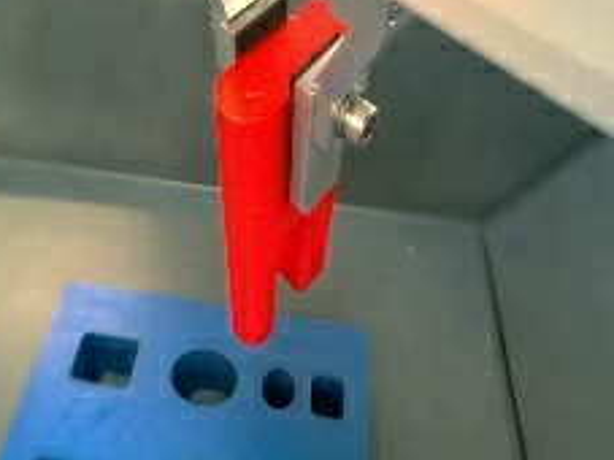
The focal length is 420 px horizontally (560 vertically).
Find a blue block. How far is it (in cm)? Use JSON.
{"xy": [133, 407], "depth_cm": 27.9}
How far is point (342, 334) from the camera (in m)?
0.308
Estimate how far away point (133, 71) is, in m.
0.391
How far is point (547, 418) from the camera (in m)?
0.309
